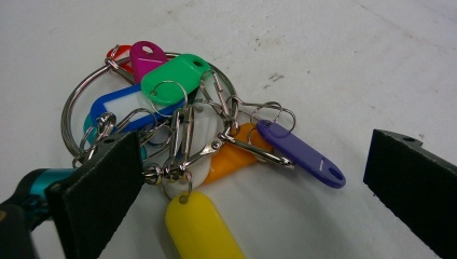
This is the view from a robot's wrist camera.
If the green key tag located at (171, 80) were picked up and set down at the purple tag located at (289, 145), which way would it have moved across the image: left or right?
right
Work out the camera-relative left/right, up/down and forward/back move that takes the magenta tag located at (148, 56) to the spot where the purple tag located at (289, 145) is. [centimetres] No need to be exact.
right: 7, down: 5, back: 3
Which way in the image, up or down, should the robot move the purple tag located at (289, 145) to put it at the green key tag located at (171, 80)?
up
